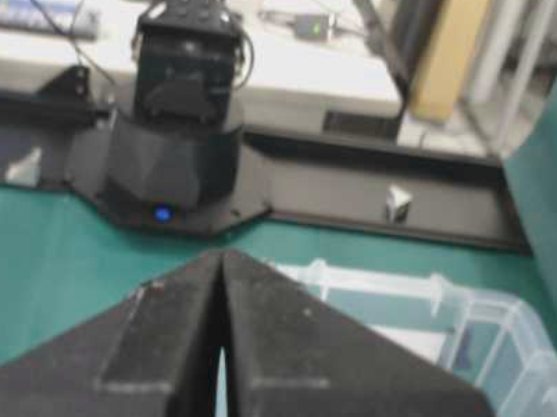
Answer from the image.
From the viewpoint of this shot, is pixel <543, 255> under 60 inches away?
Yes.
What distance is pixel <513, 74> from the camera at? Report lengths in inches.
Depth: 122.7 inches.
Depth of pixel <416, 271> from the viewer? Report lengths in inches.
Around 33.4 inches.
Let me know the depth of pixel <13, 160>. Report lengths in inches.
It's 34.3 inches away.
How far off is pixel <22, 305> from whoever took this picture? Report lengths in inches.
27.7 inches from the camera.
